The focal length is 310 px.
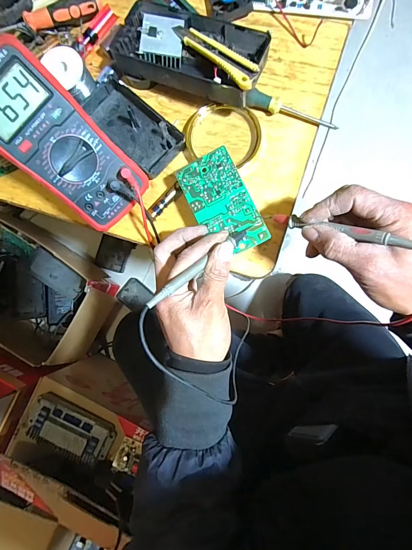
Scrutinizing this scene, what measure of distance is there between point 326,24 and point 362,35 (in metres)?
0.70

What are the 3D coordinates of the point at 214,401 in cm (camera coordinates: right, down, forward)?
(0.8, 11.8, 29.2)

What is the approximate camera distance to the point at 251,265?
37.2cm

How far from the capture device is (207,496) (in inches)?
10.84

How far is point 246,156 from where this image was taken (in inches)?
14.98

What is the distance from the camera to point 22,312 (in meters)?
0.82

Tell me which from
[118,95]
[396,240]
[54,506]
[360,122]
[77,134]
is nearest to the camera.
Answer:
[396,240]

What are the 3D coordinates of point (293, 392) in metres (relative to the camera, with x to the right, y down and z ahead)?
(0.130, 0.176, 0.468)

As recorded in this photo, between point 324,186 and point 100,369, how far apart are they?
0.80 metres

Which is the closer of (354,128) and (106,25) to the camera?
(106,25)

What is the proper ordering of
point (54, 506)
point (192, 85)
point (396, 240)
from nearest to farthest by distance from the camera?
point (396, 240), point (192, 85), point (54, 506)

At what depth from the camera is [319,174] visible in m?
0.91

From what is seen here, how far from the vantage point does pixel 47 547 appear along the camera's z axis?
0.63 meters

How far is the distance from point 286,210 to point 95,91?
280mm

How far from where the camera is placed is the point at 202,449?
0.29 metres

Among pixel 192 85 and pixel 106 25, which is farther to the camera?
pixel 106 25

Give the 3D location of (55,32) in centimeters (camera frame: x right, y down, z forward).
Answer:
(-19.5, -31.3, 40.3)

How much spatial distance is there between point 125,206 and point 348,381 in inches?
15.65

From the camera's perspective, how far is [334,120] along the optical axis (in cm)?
91.0

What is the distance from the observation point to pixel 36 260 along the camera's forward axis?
826 mm

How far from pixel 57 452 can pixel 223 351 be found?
0.53m

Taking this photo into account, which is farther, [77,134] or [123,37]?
[123,37]
